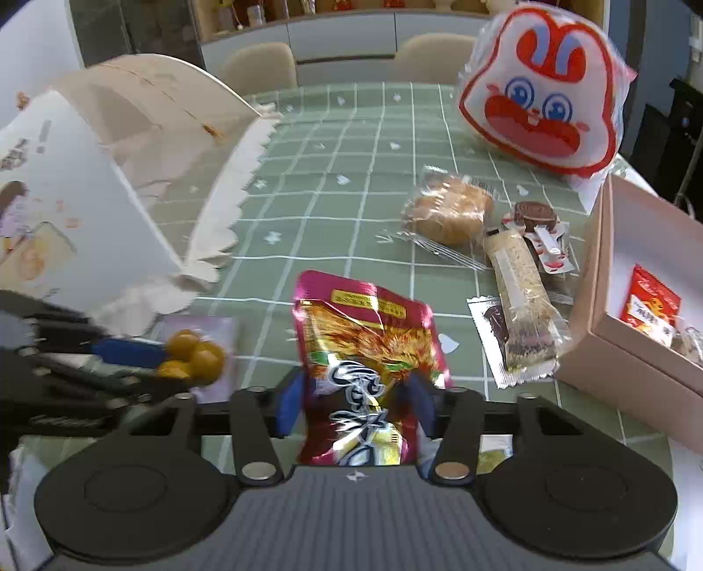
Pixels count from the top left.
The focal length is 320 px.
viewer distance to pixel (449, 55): 0.720 m.
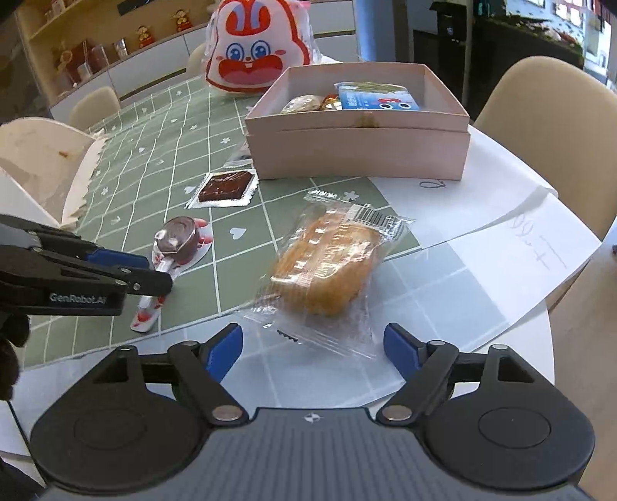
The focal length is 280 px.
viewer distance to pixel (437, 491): 0.032 m.
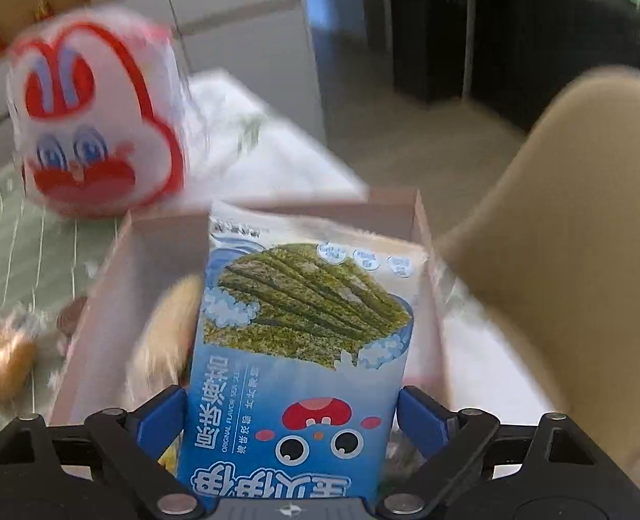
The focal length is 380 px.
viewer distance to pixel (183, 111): 0.305 m.
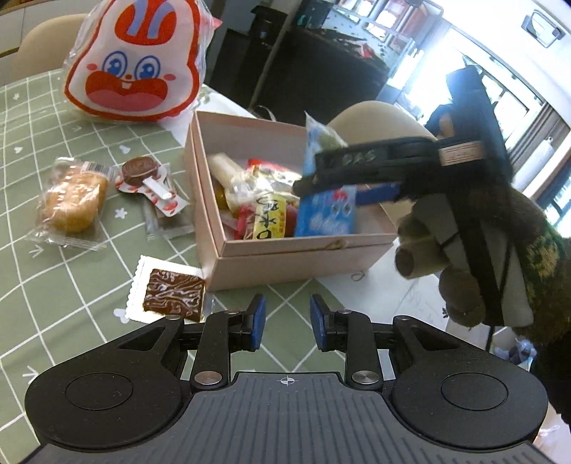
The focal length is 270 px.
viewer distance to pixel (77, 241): 0.190 m.
